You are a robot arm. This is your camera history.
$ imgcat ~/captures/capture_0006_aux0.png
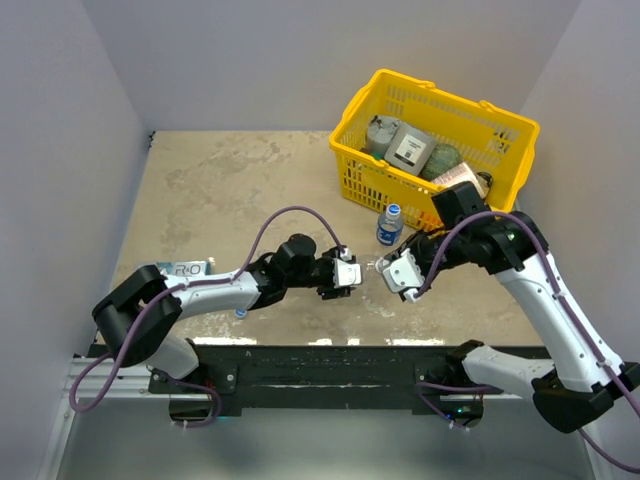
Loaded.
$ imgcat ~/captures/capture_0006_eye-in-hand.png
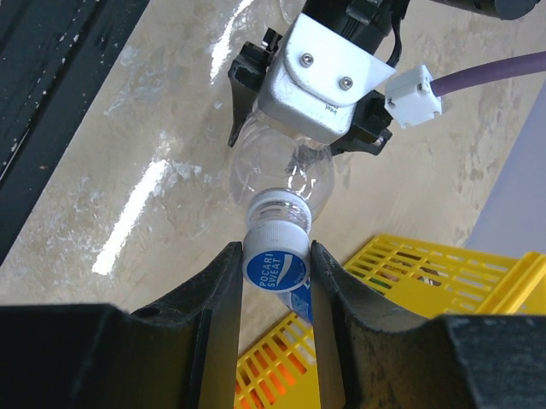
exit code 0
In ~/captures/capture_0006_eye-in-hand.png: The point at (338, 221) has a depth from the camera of 512 mm.
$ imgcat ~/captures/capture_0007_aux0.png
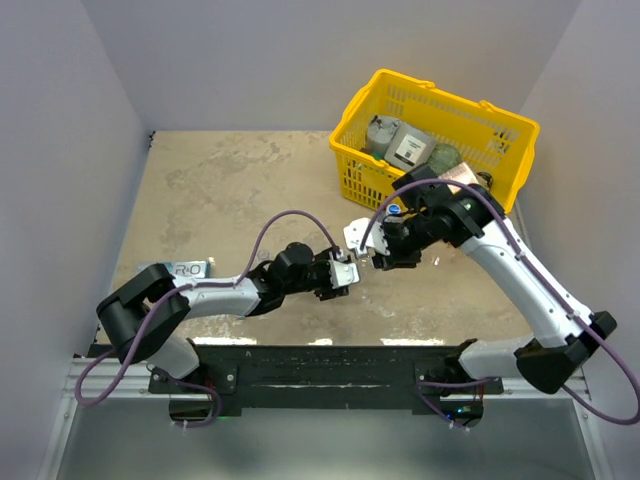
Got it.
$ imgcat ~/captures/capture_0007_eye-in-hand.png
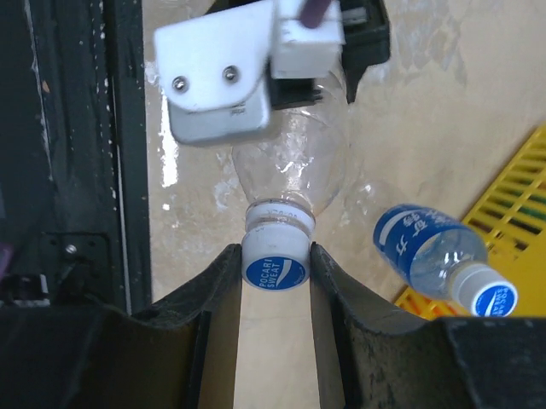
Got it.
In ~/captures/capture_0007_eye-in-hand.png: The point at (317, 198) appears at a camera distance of 166 mm.
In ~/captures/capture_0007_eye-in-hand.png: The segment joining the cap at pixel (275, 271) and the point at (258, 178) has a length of 49 mm.
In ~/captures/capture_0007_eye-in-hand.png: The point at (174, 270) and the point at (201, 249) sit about 43 mm from each other.
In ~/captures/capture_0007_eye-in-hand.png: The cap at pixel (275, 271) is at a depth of 136 mm.
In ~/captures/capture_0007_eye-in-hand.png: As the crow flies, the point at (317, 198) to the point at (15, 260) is 378 mm.
